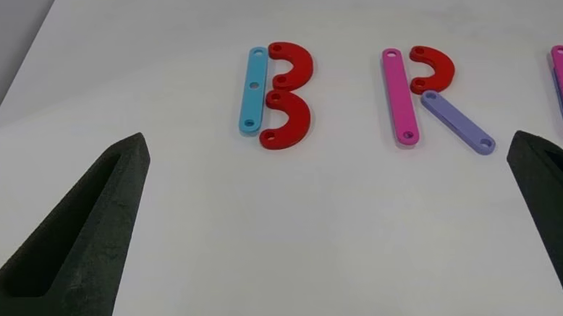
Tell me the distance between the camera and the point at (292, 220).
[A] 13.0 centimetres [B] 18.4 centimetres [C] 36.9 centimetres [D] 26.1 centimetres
C
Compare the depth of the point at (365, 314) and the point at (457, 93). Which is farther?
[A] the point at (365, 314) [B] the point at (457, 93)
B
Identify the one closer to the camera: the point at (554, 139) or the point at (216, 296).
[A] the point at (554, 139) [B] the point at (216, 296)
B
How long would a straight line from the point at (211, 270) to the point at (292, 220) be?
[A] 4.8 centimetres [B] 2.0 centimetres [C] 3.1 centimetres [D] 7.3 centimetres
D
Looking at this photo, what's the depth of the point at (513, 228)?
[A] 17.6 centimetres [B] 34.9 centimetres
B
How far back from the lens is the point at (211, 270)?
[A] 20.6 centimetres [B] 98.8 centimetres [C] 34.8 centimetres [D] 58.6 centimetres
C
